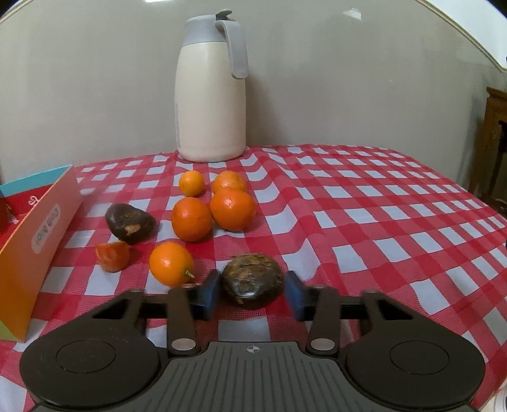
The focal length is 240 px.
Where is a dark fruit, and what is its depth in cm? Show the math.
Position in the image: (252, 282)
Endpoints: (253, 253), (253, 309)
Apparent size = 309 - 253 = 56 px
Real size: about 3.3 cm
Distance = focal length * real size / apparent size = 240 * 3.3 / 56 = 14.1 cm
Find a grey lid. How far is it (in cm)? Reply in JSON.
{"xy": [208, 28], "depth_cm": 28.2}
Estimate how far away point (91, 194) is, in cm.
30.0
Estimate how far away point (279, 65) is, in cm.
44.1
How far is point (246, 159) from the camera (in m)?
0.406
